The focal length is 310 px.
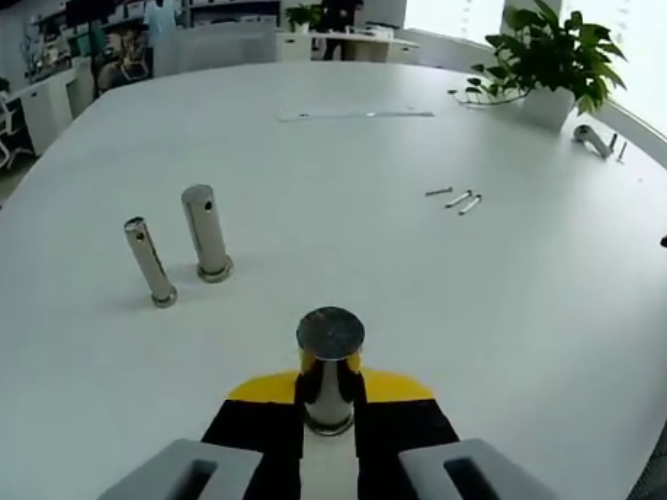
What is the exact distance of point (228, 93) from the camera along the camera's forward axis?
1.796 ft

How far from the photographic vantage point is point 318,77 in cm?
68.3

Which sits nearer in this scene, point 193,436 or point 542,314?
point 193,436

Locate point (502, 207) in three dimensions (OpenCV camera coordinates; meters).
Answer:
(0.185, -0.045, 0.300)

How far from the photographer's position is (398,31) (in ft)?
10.55

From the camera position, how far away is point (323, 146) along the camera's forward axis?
36.5cm

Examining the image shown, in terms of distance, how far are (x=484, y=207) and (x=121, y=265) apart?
0.34 m

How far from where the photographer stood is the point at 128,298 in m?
0.18

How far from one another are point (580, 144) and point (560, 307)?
2.357ft

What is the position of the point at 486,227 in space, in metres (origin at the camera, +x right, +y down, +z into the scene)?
(0.146, -0.020, 0.269)

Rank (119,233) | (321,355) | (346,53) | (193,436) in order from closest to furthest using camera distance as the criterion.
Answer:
(321,355)
(193,436)
(119,233)
(346,53)

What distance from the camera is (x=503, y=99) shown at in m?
0.65

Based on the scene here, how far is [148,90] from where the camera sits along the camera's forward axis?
615 millimetres

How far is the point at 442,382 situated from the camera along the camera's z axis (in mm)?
156

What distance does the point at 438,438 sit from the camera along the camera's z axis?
0.212 ft

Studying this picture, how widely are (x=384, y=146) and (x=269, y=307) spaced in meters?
0.28

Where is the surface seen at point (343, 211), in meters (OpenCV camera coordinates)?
(0.009, -0.033, 0.267)

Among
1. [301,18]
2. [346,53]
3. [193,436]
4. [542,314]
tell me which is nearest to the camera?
[193,436]

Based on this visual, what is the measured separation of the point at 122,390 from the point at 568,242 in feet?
1.34

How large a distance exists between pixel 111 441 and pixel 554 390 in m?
0.26

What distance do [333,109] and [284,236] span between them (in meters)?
0.33

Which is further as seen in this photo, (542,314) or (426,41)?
(426,41)

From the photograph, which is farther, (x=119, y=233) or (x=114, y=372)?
(x=119, y=233)
